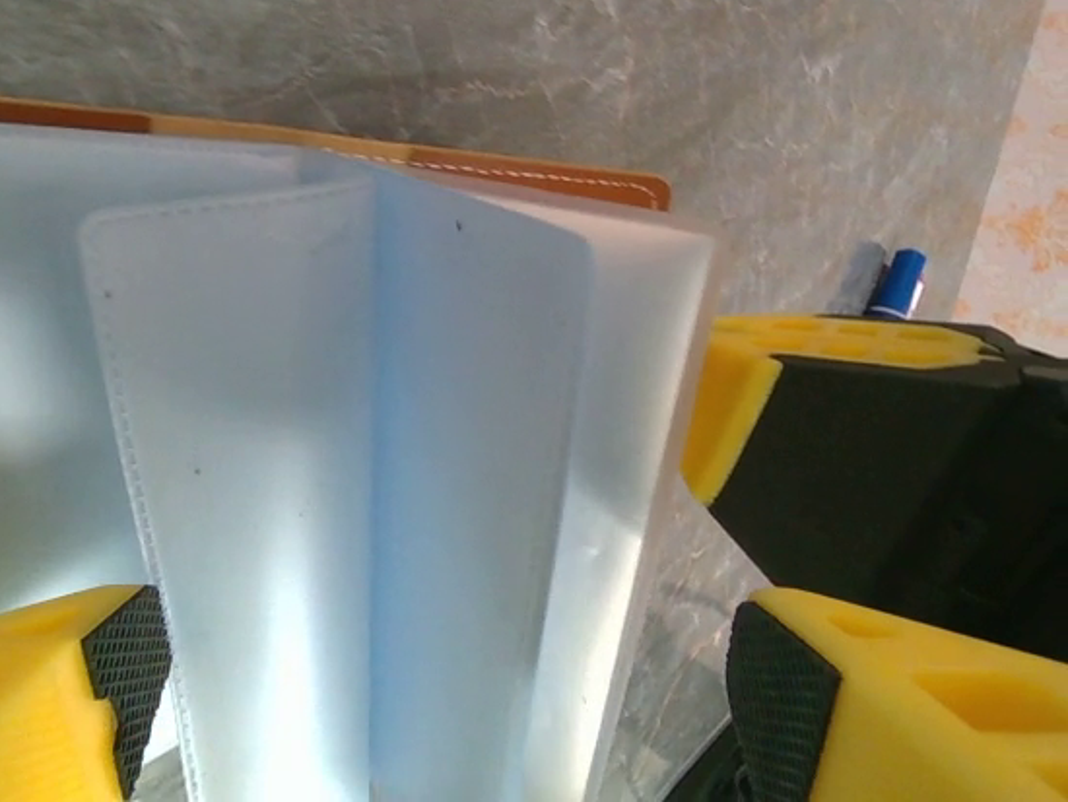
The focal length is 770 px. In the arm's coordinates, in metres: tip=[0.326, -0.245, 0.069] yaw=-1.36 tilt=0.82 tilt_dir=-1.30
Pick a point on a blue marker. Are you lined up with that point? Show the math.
Blue marker: at (894, 301)
Spot straight below the gripper: (263, 496)
Offset right in the picture ≈ 0.359 m
Offset up in the picture ≈ -0.070 m, after correcting for the viewing angle (in raw pixels, the point is above the landing spot)
Picture right, in the arm's axes = (cos(yaw), sin(yaw)) = (cos(-1.36), sin(-1.36)) = (0.209, -0.978)
Picture up, in the arm's axes = (-sin(yaw), cos(yaw)) = (0.978, 0.209)
Move = offset right × picture right + offset up × picture up = 0.359 × (0.209, -0.978) + (-0.070) × (0.978, 0.209) = (0.007, -0.366) m
Goal = tip + move = (0.326, -0.245) + (0.007, -0.366) = (0.333, -0.611) m
Length of the move = √(0.007² + (-0.366)²) = 0.366 m
Lined up (within 0.02 m)? 0.366 ≥ 0.02, so no
